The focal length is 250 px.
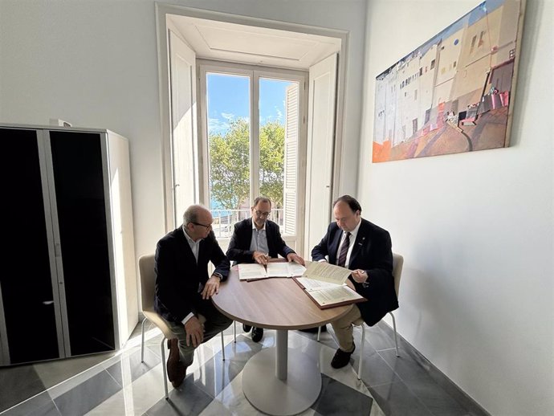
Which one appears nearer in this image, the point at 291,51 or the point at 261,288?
the point at 261,288

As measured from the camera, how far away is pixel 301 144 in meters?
3.06

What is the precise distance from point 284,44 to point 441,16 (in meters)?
1.37

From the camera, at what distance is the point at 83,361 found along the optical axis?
182 centimetres

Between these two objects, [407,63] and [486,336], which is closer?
[486,336]

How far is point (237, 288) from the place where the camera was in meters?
1.47

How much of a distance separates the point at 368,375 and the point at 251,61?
10.2 feet

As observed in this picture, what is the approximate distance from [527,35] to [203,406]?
2546 millimetres

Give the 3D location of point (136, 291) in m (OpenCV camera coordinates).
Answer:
(-1.27, 0.75, 2.26)

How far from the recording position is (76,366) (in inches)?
69.8

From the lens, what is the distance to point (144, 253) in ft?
7.45

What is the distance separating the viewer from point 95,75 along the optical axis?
6.59ft

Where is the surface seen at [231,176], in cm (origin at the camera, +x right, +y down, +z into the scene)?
(-54, -38, 299)

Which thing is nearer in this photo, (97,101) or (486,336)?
(486,336)

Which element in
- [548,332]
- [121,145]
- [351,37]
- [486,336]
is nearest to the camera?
[548,332]

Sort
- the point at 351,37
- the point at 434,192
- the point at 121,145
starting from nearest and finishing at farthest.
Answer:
the point at 434,192 → the point at 121,145 → the point at 351,37

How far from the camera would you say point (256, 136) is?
9.66ft

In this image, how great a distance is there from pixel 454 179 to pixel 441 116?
410 millimetres

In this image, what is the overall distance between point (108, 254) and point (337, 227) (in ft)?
5.66

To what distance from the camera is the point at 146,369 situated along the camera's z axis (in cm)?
176

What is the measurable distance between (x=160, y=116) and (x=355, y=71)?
1.89 meters

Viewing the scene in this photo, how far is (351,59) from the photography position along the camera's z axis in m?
2.45

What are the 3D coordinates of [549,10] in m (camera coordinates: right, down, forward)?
(1.17, -0.85, 1.08)
